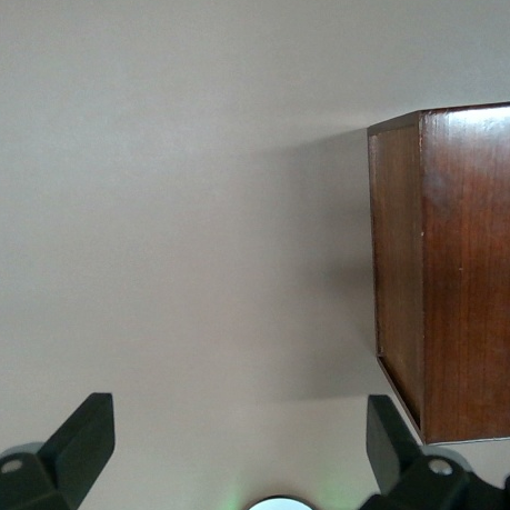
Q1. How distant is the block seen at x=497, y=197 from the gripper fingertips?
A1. The fingertips are 34.9 cm from the block seen at x=497, y=197.

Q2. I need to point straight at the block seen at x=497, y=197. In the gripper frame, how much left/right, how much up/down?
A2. Aligning the claw with the block seen at x=497, y=197 in the end effector's frame takes 22.6 cm right and 9.5 cm up.

